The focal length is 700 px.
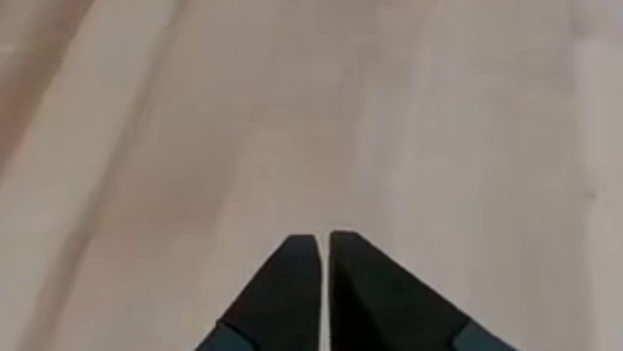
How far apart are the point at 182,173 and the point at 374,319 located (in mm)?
217

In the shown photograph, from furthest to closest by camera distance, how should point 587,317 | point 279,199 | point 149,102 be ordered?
point 149,102
point 279,199
point 587,317

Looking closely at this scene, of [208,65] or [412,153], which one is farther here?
[208,65]

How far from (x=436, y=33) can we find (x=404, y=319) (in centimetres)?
28.0

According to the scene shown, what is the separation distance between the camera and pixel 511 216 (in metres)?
0.281

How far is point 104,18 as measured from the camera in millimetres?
336

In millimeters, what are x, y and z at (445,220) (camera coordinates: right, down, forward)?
(51, 17, 279)

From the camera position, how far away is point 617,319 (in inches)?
10.16

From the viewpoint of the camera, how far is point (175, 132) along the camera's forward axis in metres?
0.297

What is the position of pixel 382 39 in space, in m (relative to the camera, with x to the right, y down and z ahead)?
(0.033, -0.065, 0.336)

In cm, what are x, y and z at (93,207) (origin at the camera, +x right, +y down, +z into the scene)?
(-8.7, 1.3, 27.3)

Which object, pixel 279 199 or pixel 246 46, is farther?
pixel 246 46

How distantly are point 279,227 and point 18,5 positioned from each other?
7.30 inches

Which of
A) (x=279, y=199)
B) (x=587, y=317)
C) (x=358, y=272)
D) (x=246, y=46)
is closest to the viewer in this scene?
(x=358, y=272)

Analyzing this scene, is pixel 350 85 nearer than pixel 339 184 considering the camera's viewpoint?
No

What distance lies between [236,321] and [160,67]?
260mm

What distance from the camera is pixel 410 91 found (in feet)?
1.041

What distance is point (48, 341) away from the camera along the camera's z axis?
24.1 cm

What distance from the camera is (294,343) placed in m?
0.070

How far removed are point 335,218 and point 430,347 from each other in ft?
0.675

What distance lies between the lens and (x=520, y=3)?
354 millimetres

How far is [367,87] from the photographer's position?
1.040 ft

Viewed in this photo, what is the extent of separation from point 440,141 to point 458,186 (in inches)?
0.92
